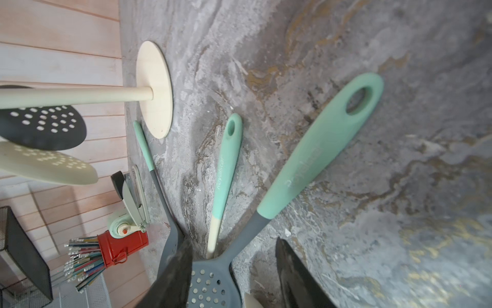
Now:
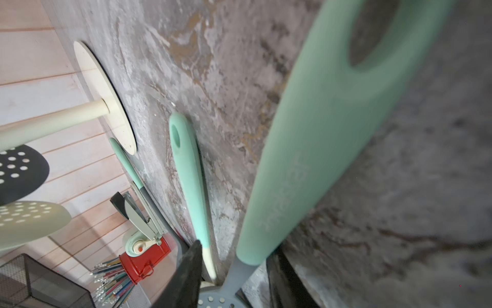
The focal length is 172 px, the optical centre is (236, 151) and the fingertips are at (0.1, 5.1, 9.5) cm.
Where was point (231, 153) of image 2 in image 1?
[268, 146]
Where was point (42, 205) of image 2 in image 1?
[78, 161]
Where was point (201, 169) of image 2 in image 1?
[237, 155]
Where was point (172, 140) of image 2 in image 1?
[226, 129]
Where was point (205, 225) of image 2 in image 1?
[223, 201]
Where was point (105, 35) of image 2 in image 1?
[187, 49]
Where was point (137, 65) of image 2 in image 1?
[209, 76]
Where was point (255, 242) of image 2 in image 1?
[278, 196]
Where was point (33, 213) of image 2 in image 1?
[75, 164]
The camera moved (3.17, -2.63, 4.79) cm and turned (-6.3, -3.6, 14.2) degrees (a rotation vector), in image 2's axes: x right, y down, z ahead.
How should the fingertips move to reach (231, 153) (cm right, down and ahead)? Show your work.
Same point in image 1: (268, 146)
Lens distortion: small
Without the rotation = (268, 146) rotated by (6.3, 3.6, -14.2) degrees = (275, 118)
Shift in x = 275 - 231 = 44 px
Pixels from centre = 275 - 236 = 39 px
Depth = (focal length * move right - pixels from centre * move ahead) / shift = (172 * 3.17 - 39 * 4.79) / 44 = (545.24 - 186.81) / 44 = 358.43 / 44 = 8.1 cm
Right of the camera = (x - centre x) * depth / focal length = (231 - 236) * 8.1 / 172 = -0.2 cm
Down from the camera = (y - centre y) * depth / focal length = (153 - 151) * 8.1 / 172 = 0.1 cm
Offset = (right, down, depth) - fingertips = (-0.2, 0.1, 8.1) - (0.1, 5.1, 9.5) = (-0.3, -5.0, -1.4) cm
Would the fingertips close on that exact spot? no
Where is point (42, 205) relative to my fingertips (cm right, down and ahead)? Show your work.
Same point in image 1: (78, 161)
Lens distortion: small
Without the rotation = (78, 161) rotated by (6.3, 3.6, -14.2) degrees = (103, 177)
Shift in x = 103 - 42 = 61 px
Pixels from centre = 103 - 236 = -133 px
Depth = (focal length * move right - pixels from centre * move ahead) / shift = (172 * 3.17 - (-133) * 4.79) / 61 = (545.24 - (-637.07)) / 61 = 1182.31 / 61 = 19.4 cm
Right of the camera: about -21.9 cm
Down from the camera: about 5.6 cm
Offset = (right, down, depth) - fingertips = (-21.9, 5.6, 19.4) - (0.1, 5.1, 9.5) = (-22.0, 0.5, 9.9) cm
Would the fingertips close on that exact spot? no
